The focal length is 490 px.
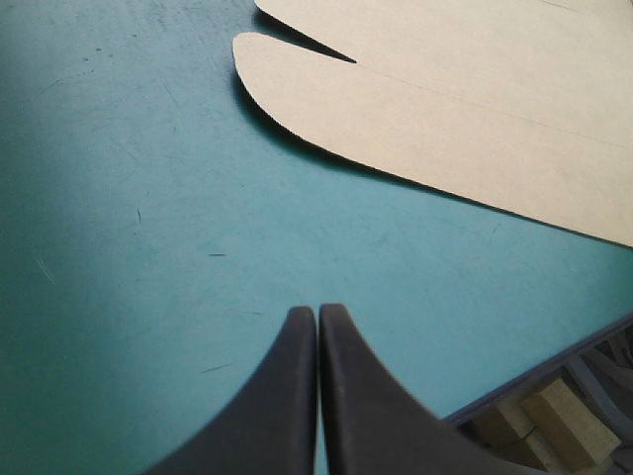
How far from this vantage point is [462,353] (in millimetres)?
267

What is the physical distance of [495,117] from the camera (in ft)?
1.273

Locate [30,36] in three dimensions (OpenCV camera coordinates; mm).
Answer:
(-200, -126, 351)

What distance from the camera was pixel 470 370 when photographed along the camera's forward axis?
10.33 inches

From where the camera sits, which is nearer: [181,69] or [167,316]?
[167,316]

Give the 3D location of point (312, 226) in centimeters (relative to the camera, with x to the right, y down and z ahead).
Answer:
(0.0, 0.8, 29.8)

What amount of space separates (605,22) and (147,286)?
51.6 cm

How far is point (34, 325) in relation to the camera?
237 millimetres

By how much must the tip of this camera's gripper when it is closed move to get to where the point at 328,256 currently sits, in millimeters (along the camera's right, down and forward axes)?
(8, -6, 168)

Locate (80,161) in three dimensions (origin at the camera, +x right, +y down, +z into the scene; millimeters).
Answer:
(-139, -31, 296)

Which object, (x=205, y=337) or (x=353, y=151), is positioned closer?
(x=205, y=337)

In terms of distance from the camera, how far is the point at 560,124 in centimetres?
39.7

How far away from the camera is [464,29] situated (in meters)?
0.454

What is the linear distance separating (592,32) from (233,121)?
0.383 metres

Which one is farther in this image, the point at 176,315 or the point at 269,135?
the point at 269,135

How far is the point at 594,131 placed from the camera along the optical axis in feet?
1.308

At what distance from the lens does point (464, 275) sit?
29.6cm

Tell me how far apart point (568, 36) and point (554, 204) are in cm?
22.7

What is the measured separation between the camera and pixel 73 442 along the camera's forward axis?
212mm

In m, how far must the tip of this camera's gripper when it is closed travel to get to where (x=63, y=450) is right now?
0.156

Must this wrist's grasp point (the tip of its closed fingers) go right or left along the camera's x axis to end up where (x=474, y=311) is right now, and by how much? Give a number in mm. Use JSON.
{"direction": "right", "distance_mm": 92}

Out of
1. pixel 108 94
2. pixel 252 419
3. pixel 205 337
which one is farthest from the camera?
pixel 108 94

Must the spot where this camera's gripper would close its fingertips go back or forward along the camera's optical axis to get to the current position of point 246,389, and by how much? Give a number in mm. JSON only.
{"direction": "back", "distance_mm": 39}

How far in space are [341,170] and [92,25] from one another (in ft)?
0.718

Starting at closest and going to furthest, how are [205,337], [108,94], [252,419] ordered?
1. [252,419]
2. [205,337]
3. [108,94]

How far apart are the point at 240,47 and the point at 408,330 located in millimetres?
248

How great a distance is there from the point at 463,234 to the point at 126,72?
25.6cm
